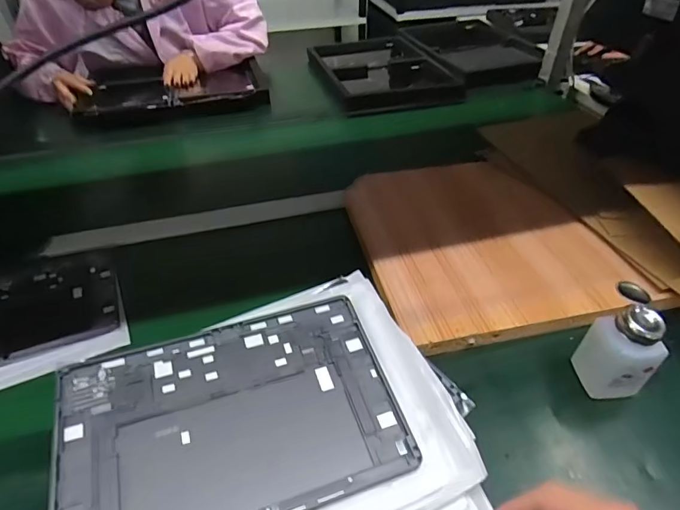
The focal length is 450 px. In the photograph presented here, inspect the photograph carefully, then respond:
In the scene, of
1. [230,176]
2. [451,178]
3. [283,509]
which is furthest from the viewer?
[230,176]

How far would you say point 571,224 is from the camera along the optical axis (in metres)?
0.663

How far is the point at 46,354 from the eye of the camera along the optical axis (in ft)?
1.745

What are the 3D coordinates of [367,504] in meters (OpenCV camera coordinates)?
(0.020, 0.177, 0.319)

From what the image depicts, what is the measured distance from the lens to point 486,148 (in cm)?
85.6

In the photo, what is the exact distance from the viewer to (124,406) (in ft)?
1.165

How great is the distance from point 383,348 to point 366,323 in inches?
1.16

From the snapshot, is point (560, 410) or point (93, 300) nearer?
point (560, 410)

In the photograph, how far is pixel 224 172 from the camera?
108.0 centimetres

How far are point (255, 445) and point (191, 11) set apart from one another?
1183mm

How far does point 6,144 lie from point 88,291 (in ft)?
2.111

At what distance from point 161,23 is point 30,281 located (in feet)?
2.670

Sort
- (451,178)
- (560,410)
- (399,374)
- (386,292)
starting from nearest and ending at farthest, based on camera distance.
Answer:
(399,374) → (560,410) → (386,292) → (451,178)

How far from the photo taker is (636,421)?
1.497ft

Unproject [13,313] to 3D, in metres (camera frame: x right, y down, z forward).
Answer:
(-0.424, 0.077, 0.583)

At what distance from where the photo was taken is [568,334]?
0.536m

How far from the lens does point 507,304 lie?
1.811 ft

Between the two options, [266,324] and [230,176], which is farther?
[230,176]

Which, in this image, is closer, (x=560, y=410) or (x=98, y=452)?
(x=98, y=452)

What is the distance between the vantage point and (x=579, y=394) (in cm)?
48.8

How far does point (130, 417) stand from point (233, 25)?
1.129 meters

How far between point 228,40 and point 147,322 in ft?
2.945

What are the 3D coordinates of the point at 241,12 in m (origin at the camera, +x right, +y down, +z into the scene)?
(-0.260, -0.641, 1.187)
